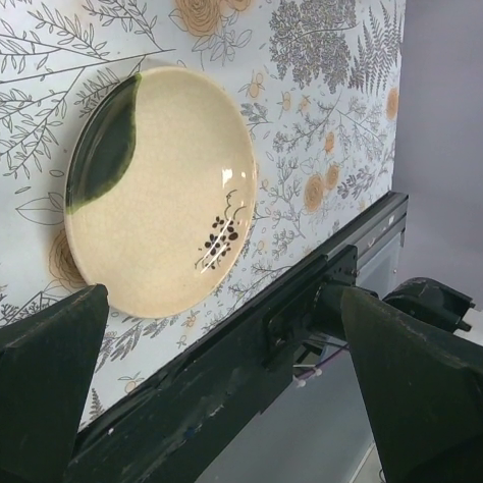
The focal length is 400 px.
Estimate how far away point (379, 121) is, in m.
0.50
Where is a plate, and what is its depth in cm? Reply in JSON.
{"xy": [161, 182], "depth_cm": 25.2}
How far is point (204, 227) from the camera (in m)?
0.29
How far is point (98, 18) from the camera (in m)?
0.20
